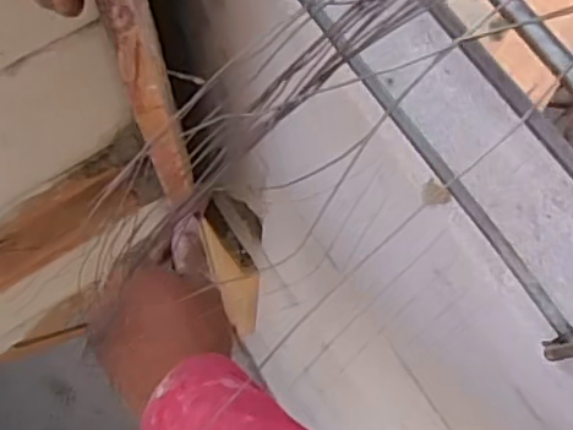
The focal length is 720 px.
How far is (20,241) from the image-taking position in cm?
82.9

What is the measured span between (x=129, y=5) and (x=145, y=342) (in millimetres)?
181

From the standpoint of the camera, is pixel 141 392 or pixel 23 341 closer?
pixel 141 392

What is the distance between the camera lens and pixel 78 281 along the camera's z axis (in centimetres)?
106.4

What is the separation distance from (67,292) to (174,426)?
0.759 meters

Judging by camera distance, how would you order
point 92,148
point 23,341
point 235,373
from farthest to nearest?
1. point 23,341
2. point 92,148
3. point 235,373

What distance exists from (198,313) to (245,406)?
0.277ft

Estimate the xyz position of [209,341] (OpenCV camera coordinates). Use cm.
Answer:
(-4.4, 7.2, 41.0)

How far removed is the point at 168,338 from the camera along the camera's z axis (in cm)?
40.2

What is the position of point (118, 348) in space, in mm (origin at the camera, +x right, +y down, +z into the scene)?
(-93, 74, 395)

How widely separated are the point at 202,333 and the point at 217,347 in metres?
0.011

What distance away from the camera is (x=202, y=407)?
0.348m

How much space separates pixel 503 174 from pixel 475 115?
3.1 centimetres

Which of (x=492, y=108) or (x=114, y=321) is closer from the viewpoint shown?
(x=492, y=108)

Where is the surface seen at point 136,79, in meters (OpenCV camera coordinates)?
(-0.077, -0.070, 0.373)

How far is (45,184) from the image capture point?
0.736 metres

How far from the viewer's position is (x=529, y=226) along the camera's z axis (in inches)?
13.28

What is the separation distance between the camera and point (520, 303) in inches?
12.65

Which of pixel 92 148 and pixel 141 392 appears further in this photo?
pixel 92 148

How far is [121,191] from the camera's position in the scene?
2.849 ft

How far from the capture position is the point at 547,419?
14.00 inches

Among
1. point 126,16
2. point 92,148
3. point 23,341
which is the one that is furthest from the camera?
point 23,341

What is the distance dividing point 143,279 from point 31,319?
27.85 inches
